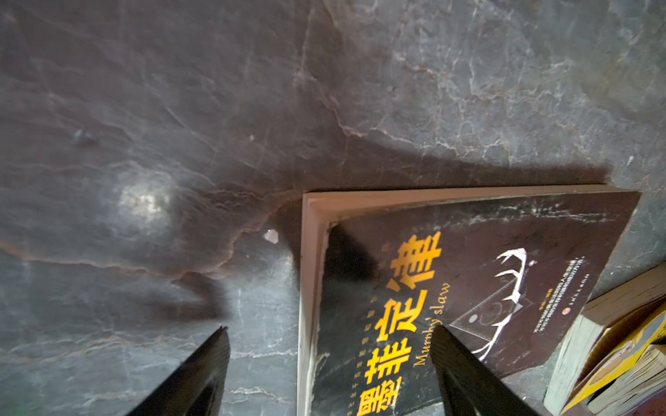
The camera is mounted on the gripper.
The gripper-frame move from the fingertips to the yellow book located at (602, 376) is 29.8 cm to the right, 18.1 cm down and 8.5 cm forward.
